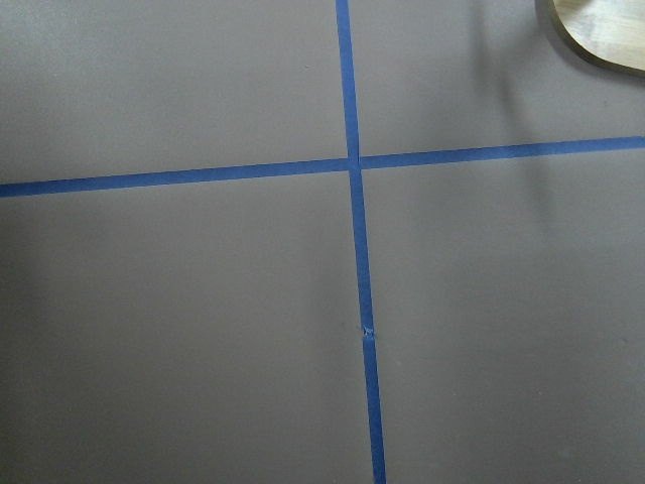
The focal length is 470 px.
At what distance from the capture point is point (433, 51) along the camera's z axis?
1.213 ft

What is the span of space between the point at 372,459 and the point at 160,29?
376mm

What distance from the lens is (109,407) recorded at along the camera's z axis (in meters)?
0.365

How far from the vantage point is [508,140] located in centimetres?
37.2

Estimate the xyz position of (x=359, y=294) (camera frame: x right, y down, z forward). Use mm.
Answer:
(29, 40, 370)

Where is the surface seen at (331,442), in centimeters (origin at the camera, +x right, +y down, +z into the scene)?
(0.6, 15.6, 36.9)

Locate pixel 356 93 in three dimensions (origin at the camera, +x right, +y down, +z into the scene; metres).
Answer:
(0.026, -0.119, 0.369)

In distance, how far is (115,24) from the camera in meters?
0.364

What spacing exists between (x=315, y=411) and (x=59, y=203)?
0.257 metres

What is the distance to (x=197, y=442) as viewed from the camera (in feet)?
1.203

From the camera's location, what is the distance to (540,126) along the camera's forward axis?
14.65 inches

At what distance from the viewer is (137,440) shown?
36.5 centimetres

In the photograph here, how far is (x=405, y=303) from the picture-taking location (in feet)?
1.217

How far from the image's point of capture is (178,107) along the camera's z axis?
0.365 m

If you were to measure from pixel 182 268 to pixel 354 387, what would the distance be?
164mm

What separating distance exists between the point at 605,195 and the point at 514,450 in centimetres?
21.6

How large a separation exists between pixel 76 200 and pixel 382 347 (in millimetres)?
265

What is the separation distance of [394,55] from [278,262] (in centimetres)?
18.6
